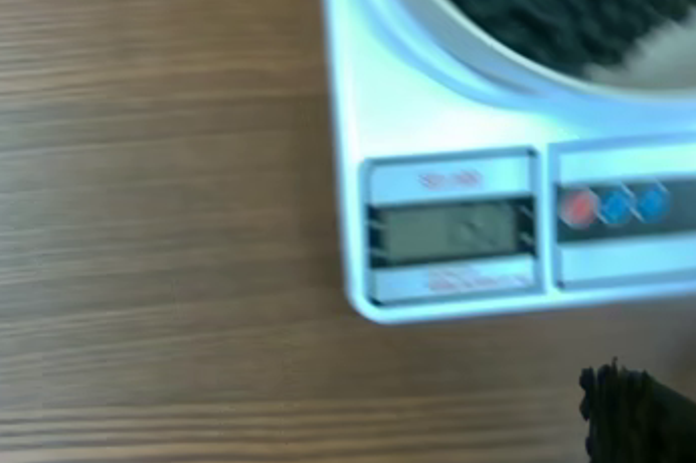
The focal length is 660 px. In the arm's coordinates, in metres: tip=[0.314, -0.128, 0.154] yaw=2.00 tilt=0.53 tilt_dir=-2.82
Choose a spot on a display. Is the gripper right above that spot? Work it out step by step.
Display: at (451, 230)
Going straight down, the gripper lands at: (273, 285)
Gap right in the image ≈ 0.066 m
Gap up in the image ≈ 0.022 m
Image right, in the arm's axes = (cos(yaw), sin(yaw)) = (cos(2.00), sin(2.00)) = (-0.416, 0.909)
Image up, in the arm's axes = (-sin(yaw), cos(yaw)) = (-0.909, -0.416)
Move = gap right × image right + gap up × image up = 0.066 × (-0.416, 0.909) + 0.022 × (-0.909, -0.416) = (-0.047, 0.051) m
Target = tip + move = (0.314, -0.128) + (-0.047, 0.051) = (0.267, -0.077) m
Length of the move = √((-0.047)² + 0.051²) = 0.069 m
Lined up (within 0.02 m)? 0.069 ≥ 0.02, so no
